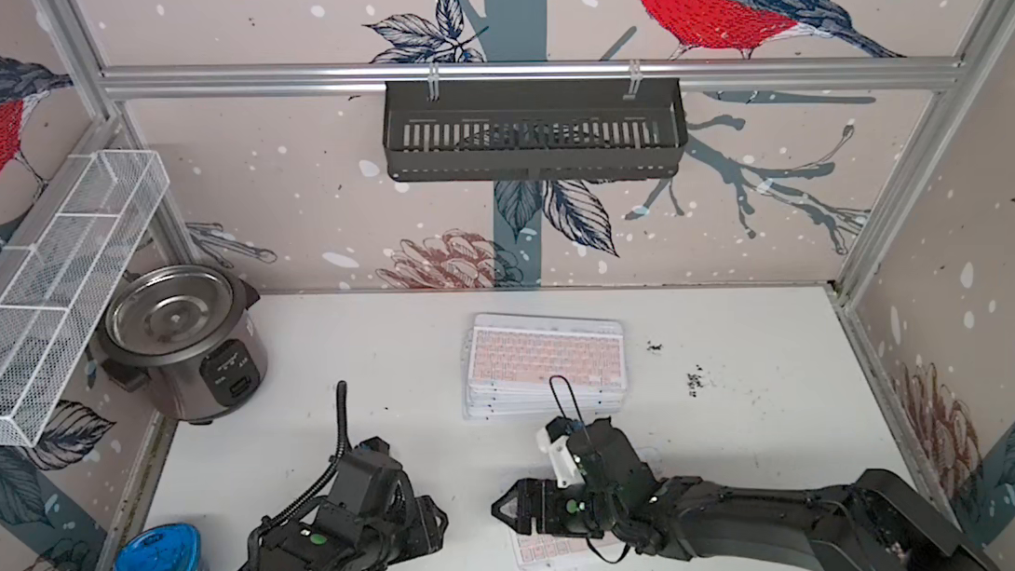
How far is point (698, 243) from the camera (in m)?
1.211
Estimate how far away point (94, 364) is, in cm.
96.8
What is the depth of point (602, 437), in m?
0.739
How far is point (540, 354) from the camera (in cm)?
109.6
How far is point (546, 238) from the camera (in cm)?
120.7
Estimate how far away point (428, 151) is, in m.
0.941
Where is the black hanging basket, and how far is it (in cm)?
(434, 130), 95.7 cm
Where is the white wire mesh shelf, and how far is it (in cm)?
(33, 319), 77.3 cm
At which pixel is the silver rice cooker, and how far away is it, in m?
(183, 334), 1.006 m
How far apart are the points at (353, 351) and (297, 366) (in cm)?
9.4
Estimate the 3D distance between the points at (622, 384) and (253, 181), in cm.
67.7
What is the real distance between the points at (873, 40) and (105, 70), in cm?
106.4
